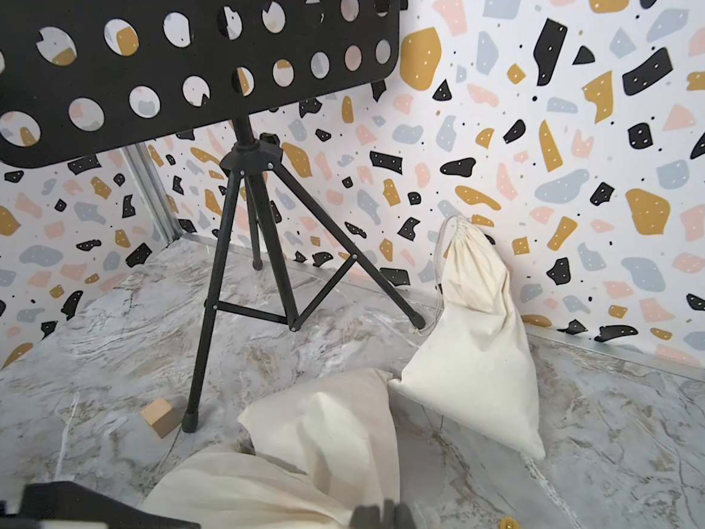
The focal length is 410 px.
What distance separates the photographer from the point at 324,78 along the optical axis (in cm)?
44.3

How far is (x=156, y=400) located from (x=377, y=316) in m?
0.323

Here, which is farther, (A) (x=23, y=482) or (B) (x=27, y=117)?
(A) (x=23, y=482)

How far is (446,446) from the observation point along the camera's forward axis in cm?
46.0

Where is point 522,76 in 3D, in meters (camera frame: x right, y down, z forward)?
(0.194, -0.197, 0.458)

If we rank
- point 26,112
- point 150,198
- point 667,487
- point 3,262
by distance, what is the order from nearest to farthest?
point 26,112 < point 667,487 < point 3,262 < point 150,198

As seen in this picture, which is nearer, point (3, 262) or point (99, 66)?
point (99, 66)

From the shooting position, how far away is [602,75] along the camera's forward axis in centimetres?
41.8

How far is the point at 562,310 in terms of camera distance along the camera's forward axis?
0.574 m

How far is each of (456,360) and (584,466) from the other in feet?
0.589

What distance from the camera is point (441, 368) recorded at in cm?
45.7

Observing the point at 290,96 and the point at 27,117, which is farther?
the point at 290,96

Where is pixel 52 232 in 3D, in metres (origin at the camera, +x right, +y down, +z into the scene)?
(-0.518, -0.047, 0.753)

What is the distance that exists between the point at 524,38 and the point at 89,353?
72.5 cm

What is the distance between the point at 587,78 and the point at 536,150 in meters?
0.086

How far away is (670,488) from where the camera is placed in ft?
1.272

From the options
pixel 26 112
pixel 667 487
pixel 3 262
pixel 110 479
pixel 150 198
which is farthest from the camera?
pixel 150 198

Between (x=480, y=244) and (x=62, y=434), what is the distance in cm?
59.6

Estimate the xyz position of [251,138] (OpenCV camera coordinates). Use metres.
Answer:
(-0.106, -0.125, 0.457)

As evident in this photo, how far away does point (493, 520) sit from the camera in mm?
390

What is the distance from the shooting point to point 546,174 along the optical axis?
49.4 cm

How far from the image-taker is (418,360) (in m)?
0.483

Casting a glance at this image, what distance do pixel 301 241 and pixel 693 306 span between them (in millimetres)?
607
